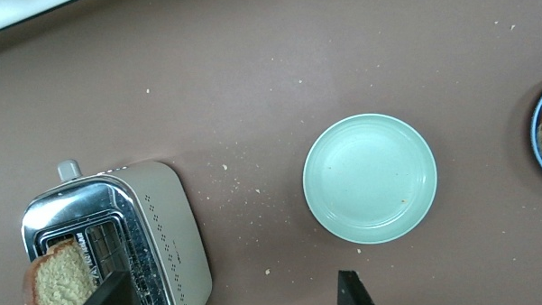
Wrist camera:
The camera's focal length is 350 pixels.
To centre the toaster in the photo, should the camera be panned right or left?
A: left
B: right
A
If I flick the toaster sideways toward whichever left-or-right border of the image is closest, does it go left or right?
A: right
B: left
B
If the blue plate @ (370,172) is the target, which direction of camera turn would worsen the aim, right or left?
A: right
B: left
B
